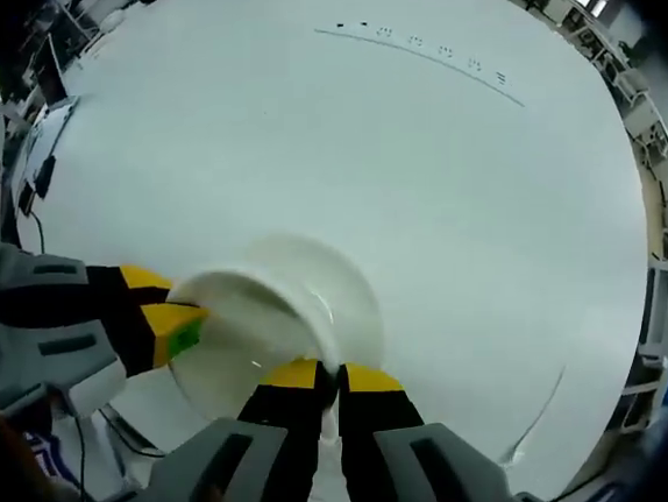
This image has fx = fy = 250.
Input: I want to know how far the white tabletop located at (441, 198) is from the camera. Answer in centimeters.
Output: About 19.3 centimeters.
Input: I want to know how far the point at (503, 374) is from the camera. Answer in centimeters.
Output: About 17.0 centimeters.
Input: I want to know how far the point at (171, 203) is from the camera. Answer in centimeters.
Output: About 20.3 centimeters.
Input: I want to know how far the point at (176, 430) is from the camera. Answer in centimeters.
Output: About 17.2 centimeters.
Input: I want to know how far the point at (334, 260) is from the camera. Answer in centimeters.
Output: About 19.0 centimeters.
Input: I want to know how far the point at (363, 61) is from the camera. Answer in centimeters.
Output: About 21.7 centimeters.
